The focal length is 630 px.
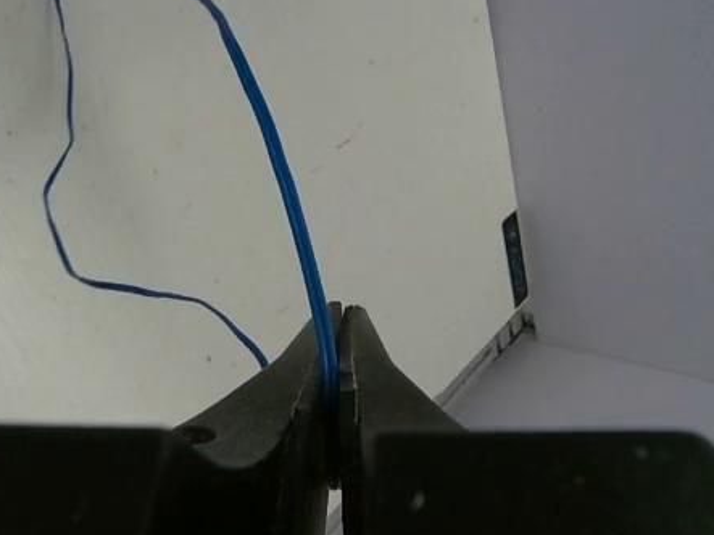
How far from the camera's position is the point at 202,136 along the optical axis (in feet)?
1.289

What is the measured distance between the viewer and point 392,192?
0.532 m

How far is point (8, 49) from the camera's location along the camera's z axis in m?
0.307

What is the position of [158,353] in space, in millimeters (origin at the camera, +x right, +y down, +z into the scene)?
(-123, 53, 394)

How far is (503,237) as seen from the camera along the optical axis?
677 millimetres

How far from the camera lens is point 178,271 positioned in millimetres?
395

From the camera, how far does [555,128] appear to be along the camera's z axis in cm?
62.1

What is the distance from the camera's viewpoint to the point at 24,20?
1.017ft

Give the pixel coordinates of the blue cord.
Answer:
[273,153]

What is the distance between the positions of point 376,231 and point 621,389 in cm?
34.3

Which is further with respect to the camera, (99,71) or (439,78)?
(439,78)

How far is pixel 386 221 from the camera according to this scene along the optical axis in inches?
20.96

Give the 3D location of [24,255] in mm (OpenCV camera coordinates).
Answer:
(-172, -7, 328)

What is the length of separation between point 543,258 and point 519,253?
0.028 meters

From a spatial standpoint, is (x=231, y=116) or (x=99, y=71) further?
(x=231, y=116)

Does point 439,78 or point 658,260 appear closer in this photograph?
point 439,78

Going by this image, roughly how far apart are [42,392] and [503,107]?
498mm

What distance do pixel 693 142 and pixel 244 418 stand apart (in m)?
0.571
